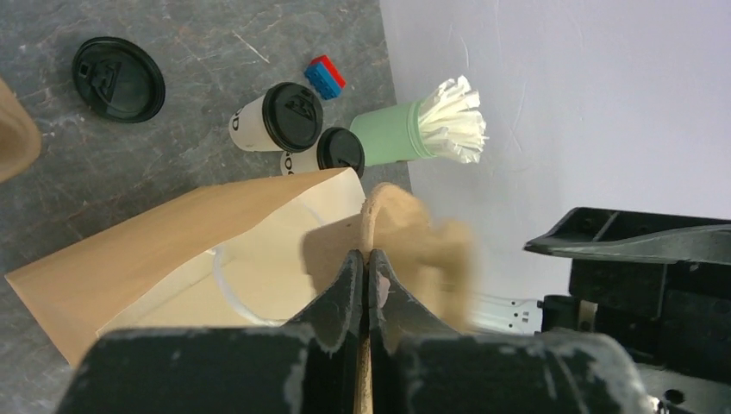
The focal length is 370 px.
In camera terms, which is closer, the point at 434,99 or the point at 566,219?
the point at 566,219

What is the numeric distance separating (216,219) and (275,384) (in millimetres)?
289

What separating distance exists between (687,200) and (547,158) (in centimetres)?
23.6

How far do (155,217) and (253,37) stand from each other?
32.9cm

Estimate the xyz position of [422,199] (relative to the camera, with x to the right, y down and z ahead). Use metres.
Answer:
(0.129, -0.021, 0.938)

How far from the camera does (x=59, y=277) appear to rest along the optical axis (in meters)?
0.278

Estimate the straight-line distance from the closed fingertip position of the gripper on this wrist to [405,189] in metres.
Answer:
0.745

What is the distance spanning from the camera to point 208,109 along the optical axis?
507 mm

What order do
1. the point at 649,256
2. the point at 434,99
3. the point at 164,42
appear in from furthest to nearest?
1. the point at 434,99
2. the point at 164,42
3. the point at 649,256

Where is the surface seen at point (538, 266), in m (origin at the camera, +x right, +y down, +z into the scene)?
(0.366, 0.129, 0.814)

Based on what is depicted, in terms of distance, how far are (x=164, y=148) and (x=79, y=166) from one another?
0.090m

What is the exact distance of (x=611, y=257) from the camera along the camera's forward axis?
18.9 centimetres

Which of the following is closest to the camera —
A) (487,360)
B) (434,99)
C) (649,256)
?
(487,360)

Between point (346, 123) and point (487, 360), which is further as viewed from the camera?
point (346, 123)

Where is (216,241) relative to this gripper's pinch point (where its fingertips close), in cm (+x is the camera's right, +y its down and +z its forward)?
(-9.9, 0.3, 9.2)

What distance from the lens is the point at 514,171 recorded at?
79.0 cm

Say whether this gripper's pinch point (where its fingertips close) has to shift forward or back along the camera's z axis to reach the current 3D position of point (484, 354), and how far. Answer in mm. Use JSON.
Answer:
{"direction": "back", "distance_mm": 117}

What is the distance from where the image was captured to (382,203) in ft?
0.537

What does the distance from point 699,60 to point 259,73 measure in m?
0.688

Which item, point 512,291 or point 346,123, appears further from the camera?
point 512,291

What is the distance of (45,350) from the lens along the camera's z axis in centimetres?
36.6

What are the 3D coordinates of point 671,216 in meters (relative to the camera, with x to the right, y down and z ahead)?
(0.169, 0.005, 0.208)

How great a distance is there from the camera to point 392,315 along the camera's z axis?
0.082 metres

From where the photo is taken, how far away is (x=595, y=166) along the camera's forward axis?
700mm

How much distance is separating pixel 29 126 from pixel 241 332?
393 mm

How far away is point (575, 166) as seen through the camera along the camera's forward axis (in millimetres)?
719

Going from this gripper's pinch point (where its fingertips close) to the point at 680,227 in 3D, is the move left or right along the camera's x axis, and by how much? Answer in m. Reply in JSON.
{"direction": "right", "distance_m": 0.170}
